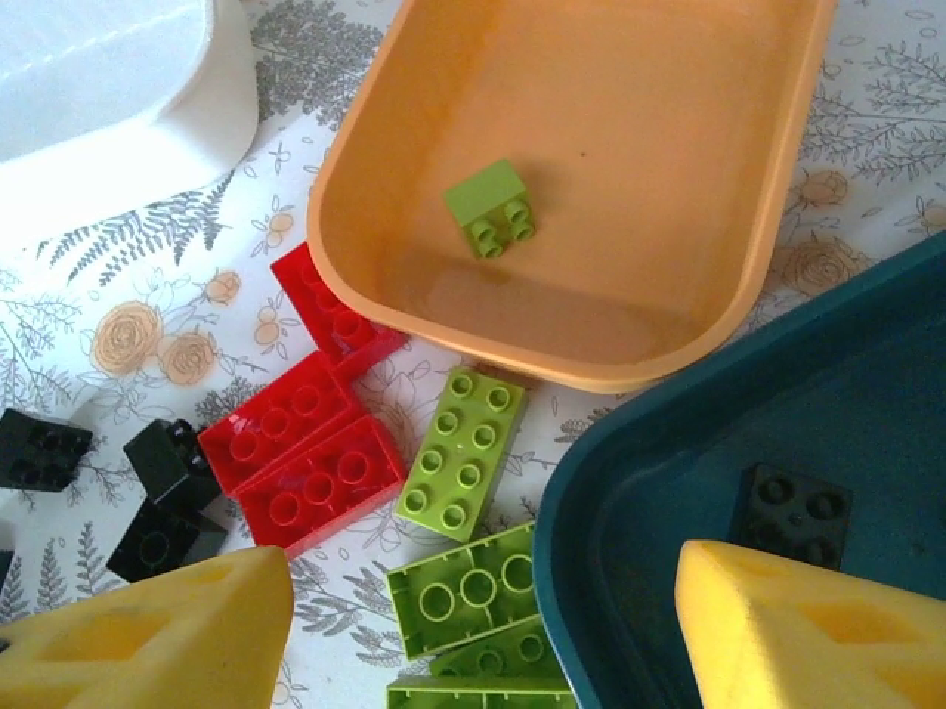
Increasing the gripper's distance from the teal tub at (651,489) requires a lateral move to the left.
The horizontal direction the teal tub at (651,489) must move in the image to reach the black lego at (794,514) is right.
